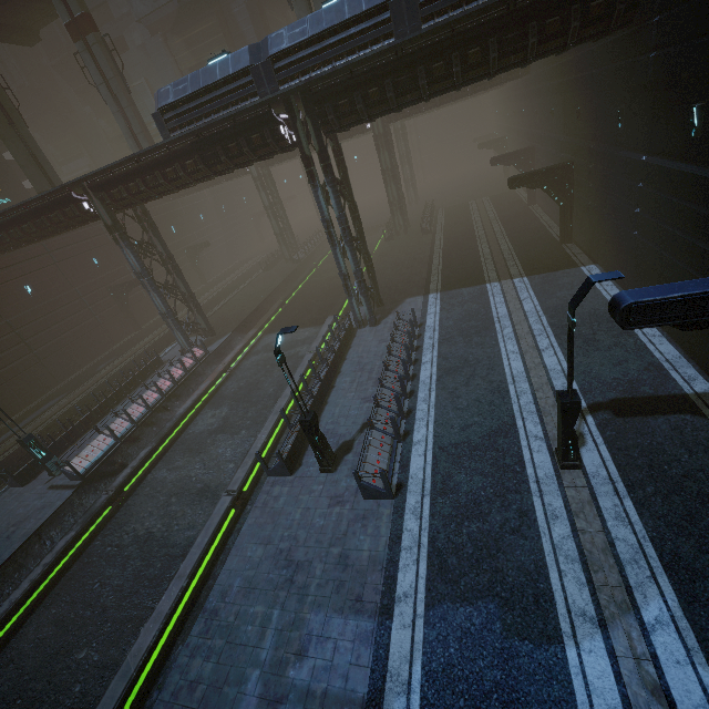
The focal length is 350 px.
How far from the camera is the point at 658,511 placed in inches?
337

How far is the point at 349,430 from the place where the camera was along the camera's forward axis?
1420 centimetres

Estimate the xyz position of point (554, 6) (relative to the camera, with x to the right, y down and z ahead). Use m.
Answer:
(6.91, -12.04, 12.25)

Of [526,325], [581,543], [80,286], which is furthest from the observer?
[80,286]

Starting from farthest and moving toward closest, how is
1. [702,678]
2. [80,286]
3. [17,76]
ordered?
[17,76] > [80,286] > [702,678]

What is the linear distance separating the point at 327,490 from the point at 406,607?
442 centimetres

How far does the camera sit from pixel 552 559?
27.3ft

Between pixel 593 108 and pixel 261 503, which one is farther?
pixel 593 108

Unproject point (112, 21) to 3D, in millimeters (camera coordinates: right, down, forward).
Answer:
(-26587, -36565, 38938)

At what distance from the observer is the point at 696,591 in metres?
7.14

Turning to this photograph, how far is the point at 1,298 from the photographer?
26.4 meters

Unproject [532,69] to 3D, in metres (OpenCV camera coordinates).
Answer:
(14.02, -22.49, 27.95)

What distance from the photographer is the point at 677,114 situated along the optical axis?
11.2 metres

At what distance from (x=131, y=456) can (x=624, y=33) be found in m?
28.3

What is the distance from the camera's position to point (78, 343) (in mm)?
31047

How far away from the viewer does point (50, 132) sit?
56250mm

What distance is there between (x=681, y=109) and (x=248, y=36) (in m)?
39.2

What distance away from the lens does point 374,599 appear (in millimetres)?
8711

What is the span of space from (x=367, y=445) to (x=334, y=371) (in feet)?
21.0

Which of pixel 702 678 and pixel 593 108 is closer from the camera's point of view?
pixel 702 678

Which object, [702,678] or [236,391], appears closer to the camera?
[702,678]

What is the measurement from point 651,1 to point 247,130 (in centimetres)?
1547

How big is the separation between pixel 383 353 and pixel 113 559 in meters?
14.2
